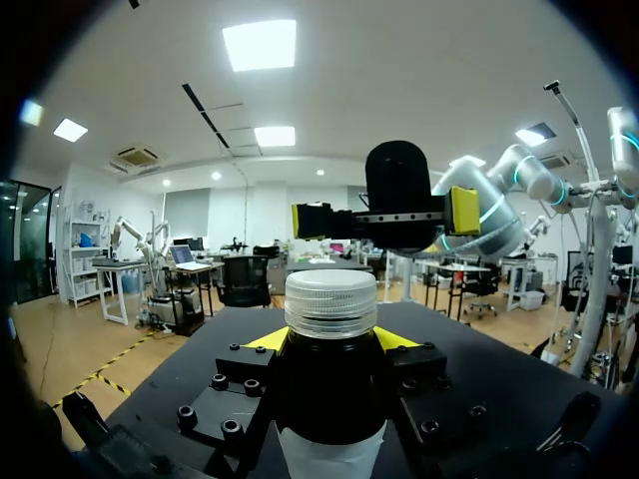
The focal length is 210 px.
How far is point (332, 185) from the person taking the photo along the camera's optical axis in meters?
4.193

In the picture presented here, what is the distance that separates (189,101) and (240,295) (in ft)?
6.603

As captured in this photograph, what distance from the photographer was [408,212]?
0.189 metres

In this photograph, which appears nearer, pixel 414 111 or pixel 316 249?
pixel 414 111

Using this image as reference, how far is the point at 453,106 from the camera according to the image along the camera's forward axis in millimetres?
1605

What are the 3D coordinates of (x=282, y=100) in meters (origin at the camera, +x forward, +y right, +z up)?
(1.720, -0.447, 1.467)

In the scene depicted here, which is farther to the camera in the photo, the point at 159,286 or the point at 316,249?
the point at 316,249

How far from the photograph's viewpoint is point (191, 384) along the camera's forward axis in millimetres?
227

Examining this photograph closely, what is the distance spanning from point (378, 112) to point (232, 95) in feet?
5.126

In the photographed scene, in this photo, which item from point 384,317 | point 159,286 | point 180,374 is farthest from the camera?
point 159,286

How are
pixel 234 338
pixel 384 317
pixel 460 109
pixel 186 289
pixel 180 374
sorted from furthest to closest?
pixel 186 289, pixel 460 109, pixel 384 317, pixel 234 338, pixel 180 374

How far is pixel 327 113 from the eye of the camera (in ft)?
6.614

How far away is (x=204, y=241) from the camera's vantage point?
12.842 feet

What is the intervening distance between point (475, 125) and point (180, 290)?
163.18 inches

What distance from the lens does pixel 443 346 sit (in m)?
0.369

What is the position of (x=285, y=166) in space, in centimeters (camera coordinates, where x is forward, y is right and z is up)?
(329.1, -68.9, 133.4)

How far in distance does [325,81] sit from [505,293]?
4.914 meters

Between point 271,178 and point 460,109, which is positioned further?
point 271,178

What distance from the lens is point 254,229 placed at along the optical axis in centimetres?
398.9

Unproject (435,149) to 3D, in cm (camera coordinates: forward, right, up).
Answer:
(269.7, 167.6, 149.8)

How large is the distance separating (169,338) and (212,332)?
1903mm

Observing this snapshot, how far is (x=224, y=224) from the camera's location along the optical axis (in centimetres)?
397.8

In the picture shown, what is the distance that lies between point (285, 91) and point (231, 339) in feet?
6.741
